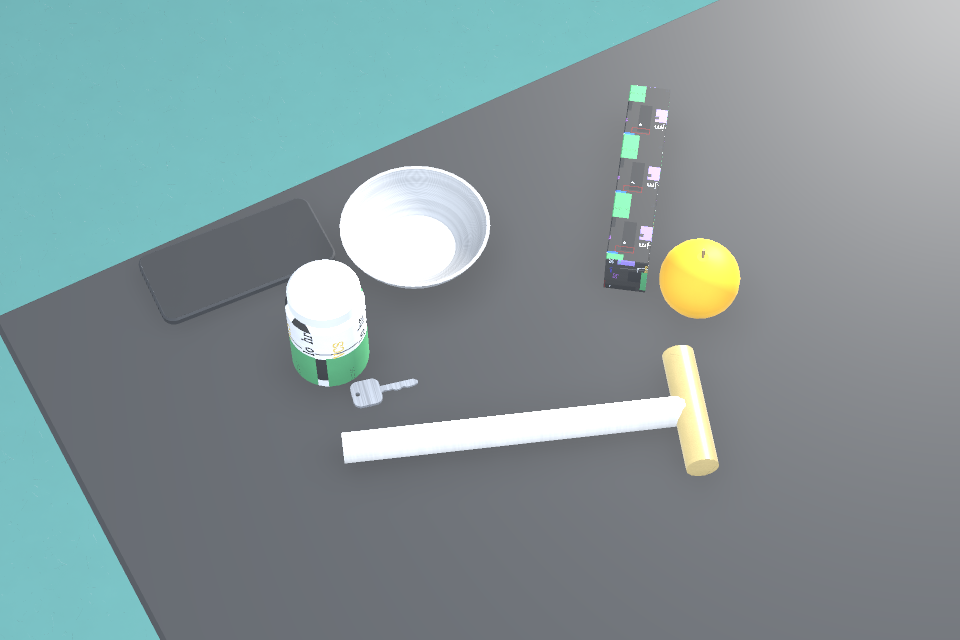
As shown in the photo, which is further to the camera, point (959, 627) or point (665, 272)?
point (665, 272)

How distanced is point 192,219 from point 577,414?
53.40 inches

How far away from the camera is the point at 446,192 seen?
70.01 inches

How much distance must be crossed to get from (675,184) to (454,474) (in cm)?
35.5

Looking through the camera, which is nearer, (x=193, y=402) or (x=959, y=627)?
(x=959, y=627)

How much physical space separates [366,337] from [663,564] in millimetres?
306

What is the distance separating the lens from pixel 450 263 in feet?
5.761

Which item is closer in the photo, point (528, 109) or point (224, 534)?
point (224, 534)

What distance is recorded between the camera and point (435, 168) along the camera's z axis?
1.775 metres

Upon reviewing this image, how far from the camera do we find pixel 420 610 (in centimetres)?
157.6

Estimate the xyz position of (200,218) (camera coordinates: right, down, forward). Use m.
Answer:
(-0.398, -0.145, 2.893)

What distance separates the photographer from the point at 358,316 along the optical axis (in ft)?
5.350

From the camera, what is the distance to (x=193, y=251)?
1759mm

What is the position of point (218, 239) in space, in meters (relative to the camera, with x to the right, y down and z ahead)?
(-0.227, -0.070, 1.766)

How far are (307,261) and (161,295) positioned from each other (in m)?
0.128

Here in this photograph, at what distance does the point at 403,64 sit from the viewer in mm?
3054

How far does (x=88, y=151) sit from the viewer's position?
9.717ft
